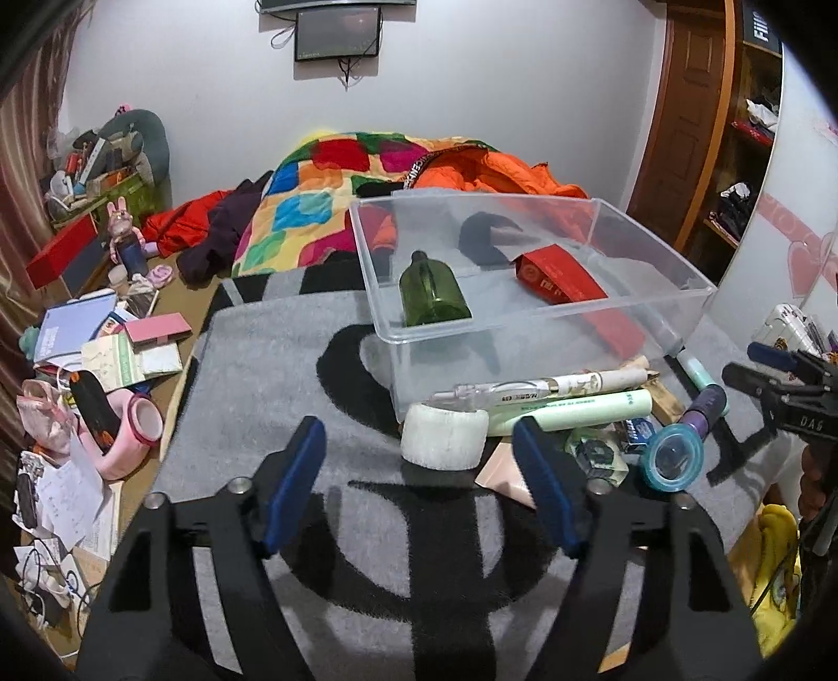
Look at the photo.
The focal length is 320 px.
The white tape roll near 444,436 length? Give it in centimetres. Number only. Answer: 3.6
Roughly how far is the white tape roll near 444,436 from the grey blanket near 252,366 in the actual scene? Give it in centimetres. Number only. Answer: 14.3
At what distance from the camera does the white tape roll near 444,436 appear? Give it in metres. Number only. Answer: 0.127
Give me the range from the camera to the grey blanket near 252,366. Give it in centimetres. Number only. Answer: 19.7
